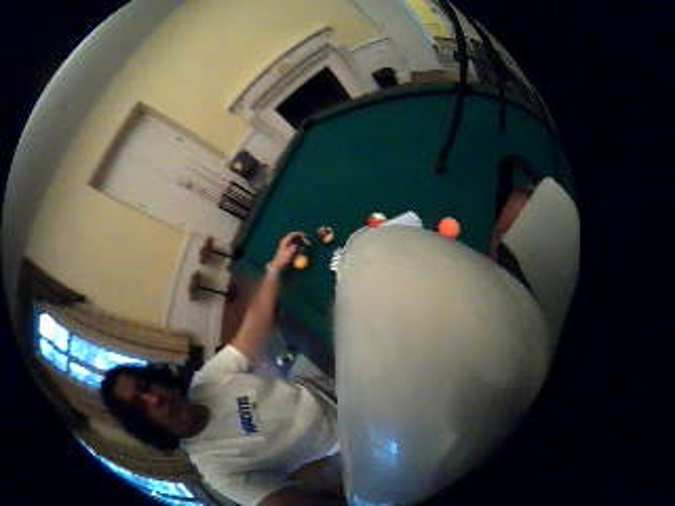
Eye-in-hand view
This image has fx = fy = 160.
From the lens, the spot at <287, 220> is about 81 cm away.
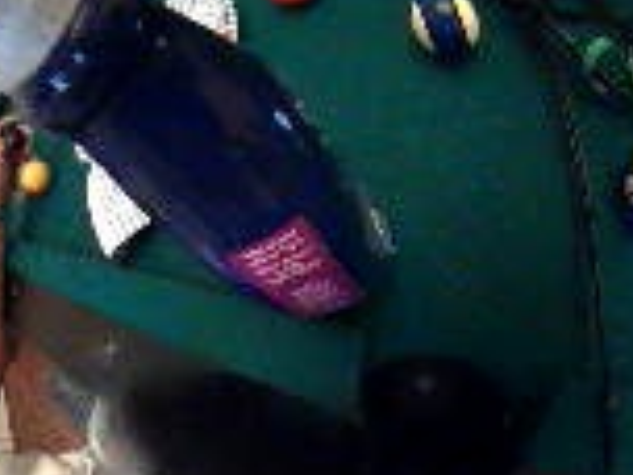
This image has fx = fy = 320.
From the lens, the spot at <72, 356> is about 29 cm away.
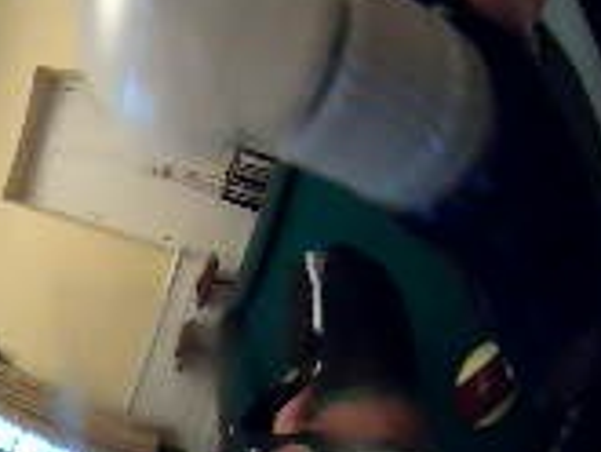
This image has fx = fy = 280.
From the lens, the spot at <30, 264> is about 162 cm away.
